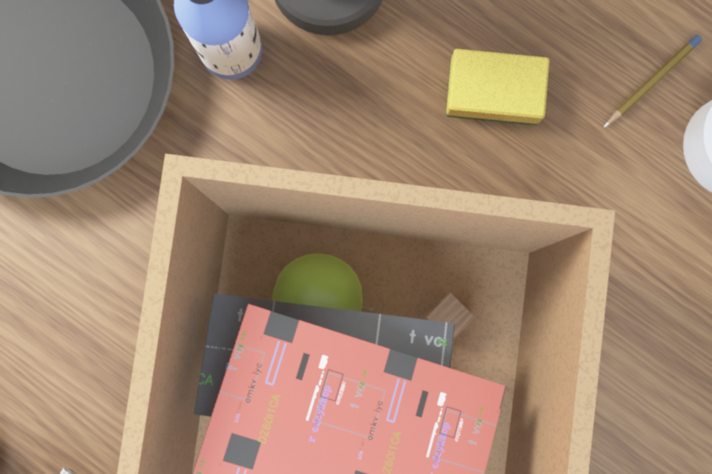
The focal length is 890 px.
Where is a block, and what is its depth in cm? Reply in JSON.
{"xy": [451, 313], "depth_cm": 76.5}
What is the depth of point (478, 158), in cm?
81.2
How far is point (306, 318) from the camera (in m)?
0.675
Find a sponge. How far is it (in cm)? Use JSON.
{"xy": [497, 87], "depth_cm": 78.5}
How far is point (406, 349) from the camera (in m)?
0.668
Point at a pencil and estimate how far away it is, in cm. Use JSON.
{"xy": [655, 78], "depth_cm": 81.1}
